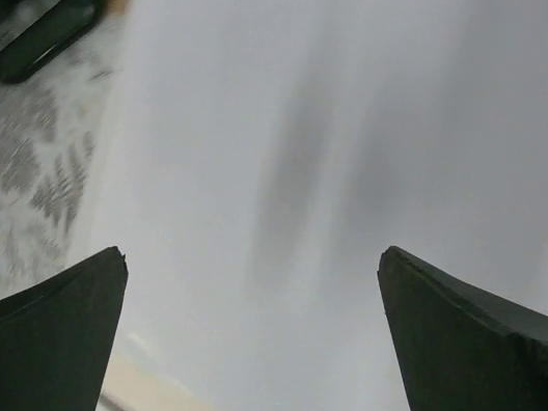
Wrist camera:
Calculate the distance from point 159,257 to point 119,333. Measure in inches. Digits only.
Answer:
2.8
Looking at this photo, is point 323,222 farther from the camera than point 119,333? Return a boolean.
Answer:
False
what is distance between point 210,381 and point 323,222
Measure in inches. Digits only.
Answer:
5.5
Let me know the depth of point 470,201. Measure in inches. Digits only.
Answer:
9.5
